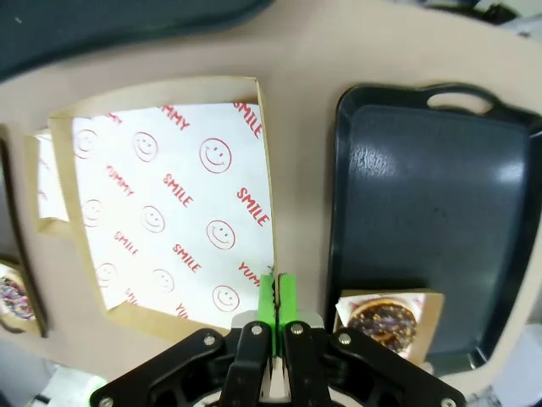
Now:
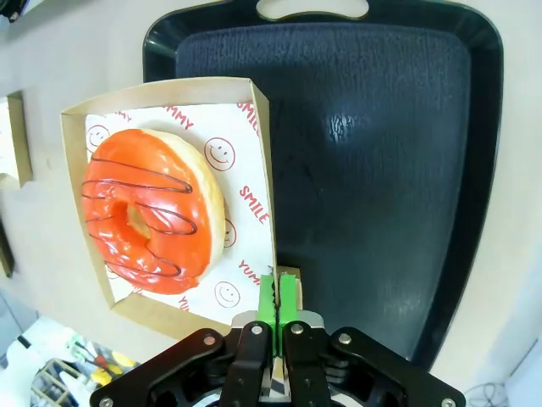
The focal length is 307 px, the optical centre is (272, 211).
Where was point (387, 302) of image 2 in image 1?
[474, 300]
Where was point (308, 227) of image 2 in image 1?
[437, 256]
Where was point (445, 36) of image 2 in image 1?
[520, 128]
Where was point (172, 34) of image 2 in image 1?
[356, 102]
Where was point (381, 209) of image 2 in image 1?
[480, 238]
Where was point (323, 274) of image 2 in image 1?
[440, 288]
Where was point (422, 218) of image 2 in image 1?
[500, 241]
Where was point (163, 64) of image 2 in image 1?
[345, 127]
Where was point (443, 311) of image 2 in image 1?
[507, 299]
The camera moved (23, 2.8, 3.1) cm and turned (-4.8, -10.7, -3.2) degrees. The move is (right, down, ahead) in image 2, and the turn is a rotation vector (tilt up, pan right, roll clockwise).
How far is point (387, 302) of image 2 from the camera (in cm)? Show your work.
Match in image 1: (474, 300)
Lens distortion: too large to triangulate
Depth ≈ 27.7 cm
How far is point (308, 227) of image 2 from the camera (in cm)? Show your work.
Match in image 1: (437, 256)
Lens distortion: too large to triangulate
Depth ≈ 27.0 cm
